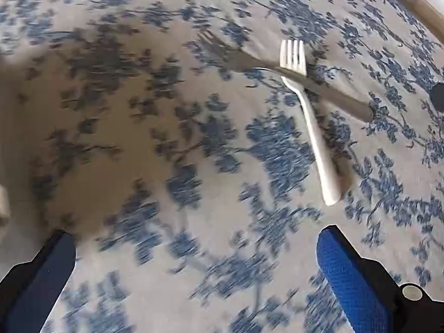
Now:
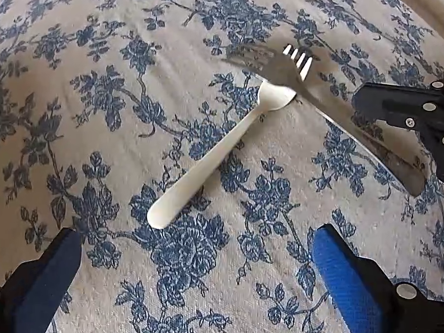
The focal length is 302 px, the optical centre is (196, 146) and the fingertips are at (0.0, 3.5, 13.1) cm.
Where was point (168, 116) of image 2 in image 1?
[266, 76]
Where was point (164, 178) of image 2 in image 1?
[269, 115]
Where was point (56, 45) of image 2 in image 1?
[162, 17]
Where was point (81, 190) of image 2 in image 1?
[206, 118]
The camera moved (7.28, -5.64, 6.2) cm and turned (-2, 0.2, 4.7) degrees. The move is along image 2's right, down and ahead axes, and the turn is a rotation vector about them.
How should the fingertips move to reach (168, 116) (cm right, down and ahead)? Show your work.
Same point in image 1: (266, 76)
Lens distortion: small
Without the rotation = (266, 76) rotated by (2, -0.2, -4.7) degrees = (259, 59)
Shift in x = 259 - 168 = 91 px
Pixels from centre = 259 - 196 = 63 px
Depth = (focal length * move right - pixels from centre * move ahead) / shift = (302 * 7.28 - 63 * 6.2) / 91 = (2198.56 - 390.6) / 91 = 1807.96 / 91 = 19.9 cm
Right of the camera = (x - centre x) * depth / focal length = (168 - 196) * 19.9 / 302 = -1.8 cm
Down from the camera = (y - centre y) * depth / focal length = (116 - 146) * 19.9 / 302 = -2.0 cm
From the fingertips = (right, down, depth) - fingertips = (-1.8, -2.0, 19.9) - (0.0, 3.5, 13.1) = (-1.8, -5.5, 6.8) cm
Between the fingers? no
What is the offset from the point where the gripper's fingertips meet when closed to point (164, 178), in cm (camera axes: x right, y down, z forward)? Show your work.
Same point in image 1: (269, 115)
Lens distortion: small
Without the rotation = (269, 115) rotated by (2, -0.2, -4.7) degrees = (265, 98)
Shift in x = 265 - 164 = 101 px
Pixels from centre = 265 - 196 = 69 px
Depth = (focal length * move right - pixels from centre * move ahead) / shift = (302 * 7.28 - 69 * 6.2) / 101 = (2198.56 - 427.8) / 101 = 1770.76 / 101 = 17.5 cm
Right of the camera = (x - centre x) * depth / focal length = (164 - 196) * 17.5 / 302 = -1.9 cm
Down from the camera = (y - centre y) * depth / focal length = (178 - 146) * 17.5 / 302 = 1.9 cm
From the fingertips = (right, down, depth) - fingertips = (-1.9, 1.9, 17.5) - (0.0, 3.5, 13.1) = (-1.9, -1.6, 4.4) cm
Between the fingers? no
